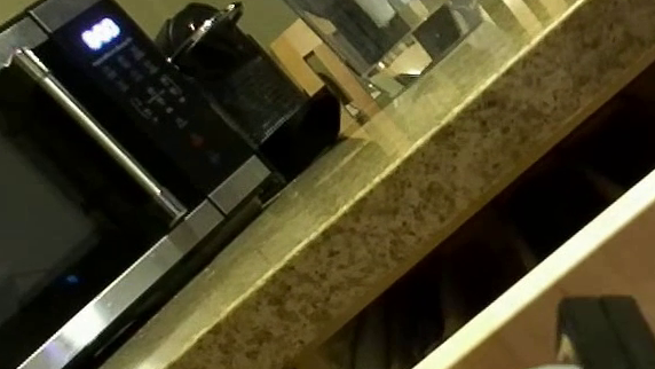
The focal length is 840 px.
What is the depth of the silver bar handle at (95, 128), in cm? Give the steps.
Physical size ≈ 21.2 cm
Edge pixels: (16, 51), (184, 216)
Apparent size = √((184 - 16)² + (216 - 51)²) = 235 px
Depth = focal length × physical size / apparent size = 840 × 21.2 / 235 = 75.8 cm
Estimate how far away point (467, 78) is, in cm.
45.8
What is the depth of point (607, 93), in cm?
40.2
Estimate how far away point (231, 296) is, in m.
0.437
